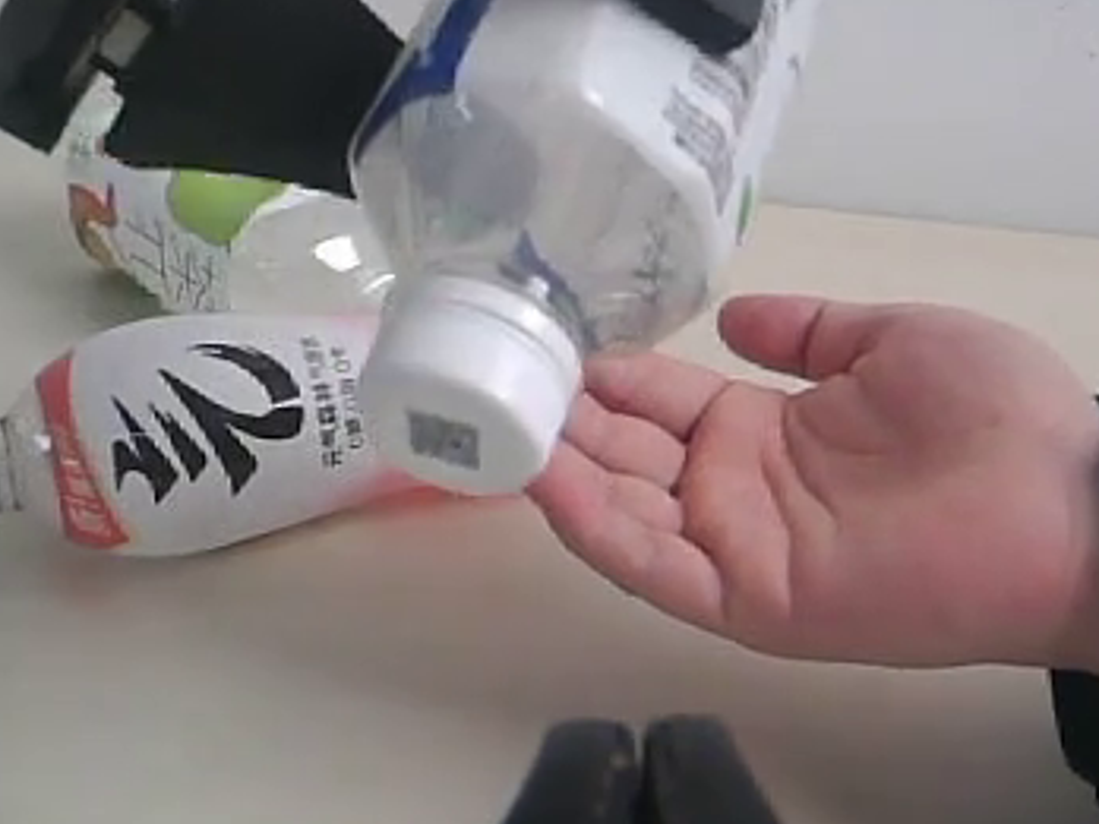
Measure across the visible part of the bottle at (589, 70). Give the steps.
Physical size ~ 5.7 cm
Opposite edges: (424, 15), (775, 132)
Size in pixels = sqrt((775 - 424)**2 + (132 - 15)**2) = 370 px
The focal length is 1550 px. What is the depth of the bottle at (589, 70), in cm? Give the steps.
Distance from the camera = focal length * physical size / size in pixels = 1550 * 5.7 / 370 = 23.9 cm
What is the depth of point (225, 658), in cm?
41.9
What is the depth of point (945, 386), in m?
0.32
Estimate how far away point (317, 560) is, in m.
0.46
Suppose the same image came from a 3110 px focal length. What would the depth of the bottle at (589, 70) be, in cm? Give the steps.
Distance from the camera = focal length * physical size / size in pixels = 3110 * 5.7 / 370 = 47.9 cm
